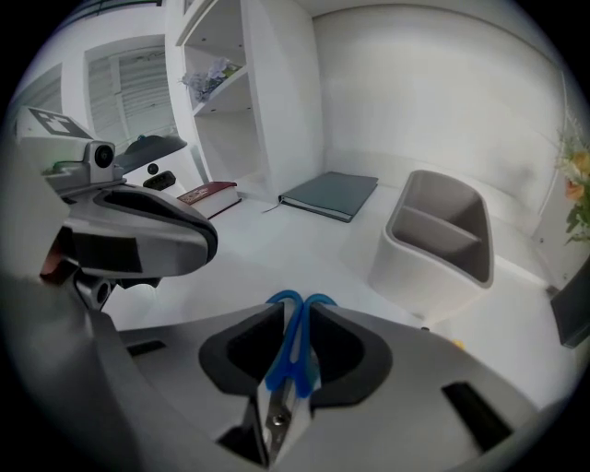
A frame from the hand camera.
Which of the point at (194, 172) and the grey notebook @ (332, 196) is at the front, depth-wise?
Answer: grey notebook @ (332, 196)
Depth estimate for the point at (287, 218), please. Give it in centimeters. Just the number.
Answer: 24
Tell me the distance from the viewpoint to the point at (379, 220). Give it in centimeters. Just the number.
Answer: 21
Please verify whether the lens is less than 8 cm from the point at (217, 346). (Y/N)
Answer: Y
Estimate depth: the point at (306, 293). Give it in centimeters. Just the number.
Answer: 13
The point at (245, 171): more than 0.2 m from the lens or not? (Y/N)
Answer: Y
